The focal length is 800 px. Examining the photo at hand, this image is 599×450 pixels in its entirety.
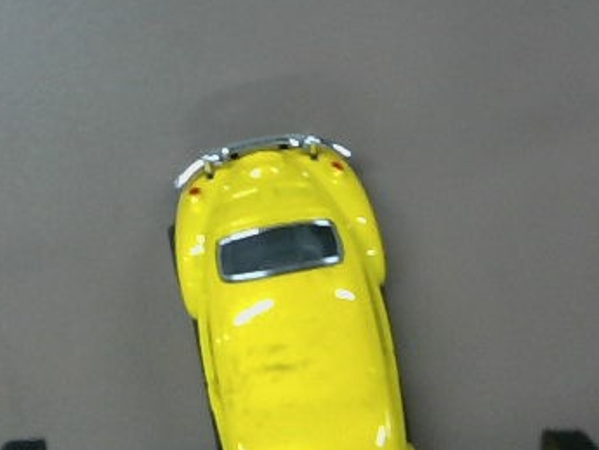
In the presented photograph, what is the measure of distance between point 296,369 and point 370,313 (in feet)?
0.064

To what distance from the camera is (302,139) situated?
0.195 meters

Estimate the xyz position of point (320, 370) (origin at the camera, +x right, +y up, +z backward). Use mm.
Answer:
(4, -30, -171)

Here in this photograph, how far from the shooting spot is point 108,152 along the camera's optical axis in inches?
7.66

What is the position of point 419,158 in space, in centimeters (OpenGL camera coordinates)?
(2.9, 1.6, -19.8)

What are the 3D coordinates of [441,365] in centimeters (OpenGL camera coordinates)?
(3.5, -3.4, -20.4)

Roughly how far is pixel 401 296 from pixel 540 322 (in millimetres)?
34

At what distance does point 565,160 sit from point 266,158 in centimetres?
7.4

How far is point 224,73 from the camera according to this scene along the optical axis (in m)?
0.194

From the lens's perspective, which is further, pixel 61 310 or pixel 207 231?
pixel 61 310

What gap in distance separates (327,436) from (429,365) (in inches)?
1.69

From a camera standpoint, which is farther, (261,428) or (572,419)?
(572,419)

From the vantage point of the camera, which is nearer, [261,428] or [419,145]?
[261,428]

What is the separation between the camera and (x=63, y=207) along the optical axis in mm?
196

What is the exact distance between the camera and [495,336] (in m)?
0.204

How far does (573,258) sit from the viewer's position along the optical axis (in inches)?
7.97

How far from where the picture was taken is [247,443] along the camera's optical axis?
0.171 m

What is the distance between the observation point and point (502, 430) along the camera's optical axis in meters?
0.206

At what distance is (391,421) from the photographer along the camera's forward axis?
0.173 meters

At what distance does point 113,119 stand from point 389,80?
6.8cm

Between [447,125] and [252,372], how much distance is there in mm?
76
